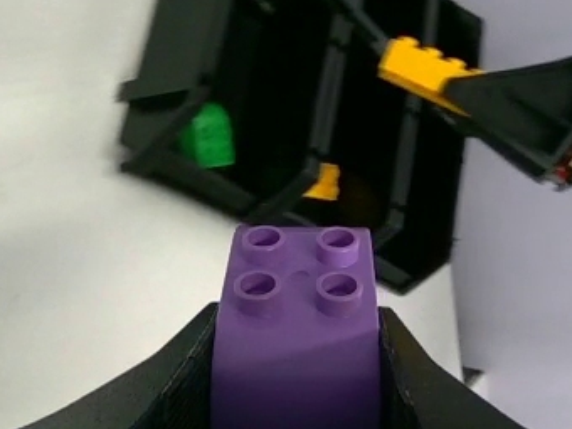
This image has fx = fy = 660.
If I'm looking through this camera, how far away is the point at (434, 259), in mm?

Around 659 mm.

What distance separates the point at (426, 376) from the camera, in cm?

Depth: 9.8 cm.

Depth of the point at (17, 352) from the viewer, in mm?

It's 387 mm away.

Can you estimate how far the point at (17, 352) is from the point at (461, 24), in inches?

Roughly 21.7 in in a straight line.

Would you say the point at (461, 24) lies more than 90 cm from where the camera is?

no

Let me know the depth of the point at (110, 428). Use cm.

8.0 cm from the camera.

